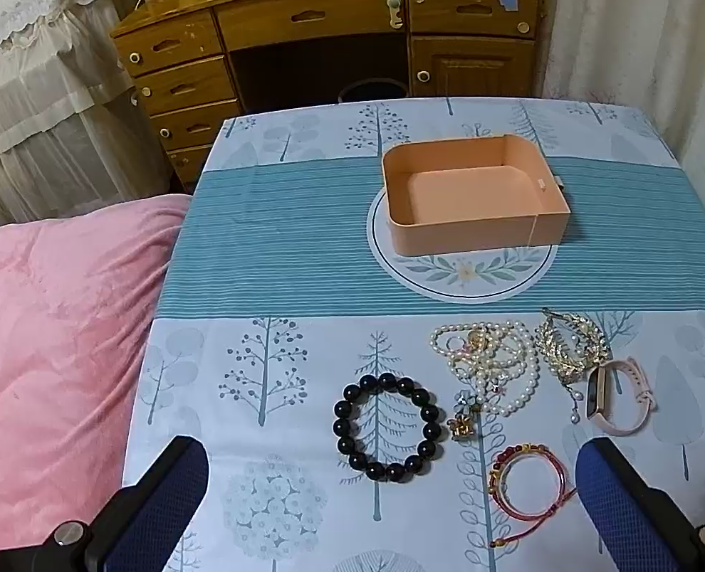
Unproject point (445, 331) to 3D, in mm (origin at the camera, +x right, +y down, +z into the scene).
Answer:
(82, 40, 381)

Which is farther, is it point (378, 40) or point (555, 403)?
point (378, 40)

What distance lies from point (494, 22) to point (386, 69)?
0.567 m

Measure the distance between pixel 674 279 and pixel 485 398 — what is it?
25.7 centimetres

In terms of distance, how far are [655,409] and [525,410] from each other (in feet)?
0.410

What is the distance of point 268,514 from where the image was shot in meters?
0.312

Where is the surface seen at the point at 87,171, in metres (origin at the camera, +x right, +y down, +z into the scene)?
(-0.916, -0.407, 1.276)

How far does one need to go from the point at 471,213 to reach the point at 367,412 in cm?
24.0

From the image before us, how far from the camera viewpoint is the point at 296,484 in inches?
12.73

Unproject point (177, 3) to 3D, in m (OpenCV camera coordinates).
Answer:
(-0.503, -0.797, 0.976)

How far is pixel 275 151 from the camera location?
568 millimetres

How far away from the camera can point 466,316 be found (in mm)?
387

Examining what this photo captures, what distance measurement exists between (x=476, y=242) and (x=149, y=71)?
3.827 feet

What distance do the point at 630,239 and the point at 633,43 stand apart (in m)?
0.452

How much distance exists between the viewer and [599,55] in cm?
65.3

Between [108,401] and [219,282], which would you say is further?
[108,401]

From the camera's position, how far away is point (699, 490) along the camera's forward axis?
0.255 m

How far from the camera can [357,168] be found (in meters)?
0.523

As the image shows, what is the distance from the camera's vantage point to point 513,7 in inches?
34.43

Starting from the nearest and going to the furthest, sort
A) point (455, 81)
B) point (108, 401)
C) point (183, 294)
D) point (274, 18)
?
point (183, 294) → point (108, 401) → point (274, 18) → point (455, 81)

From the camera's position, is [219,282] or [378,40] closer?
[219,282]

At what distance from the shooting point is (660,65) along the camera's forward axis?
50.9 centimetres

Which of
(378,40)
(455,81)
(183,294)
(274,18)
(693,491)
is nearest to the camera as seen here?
(693,491)
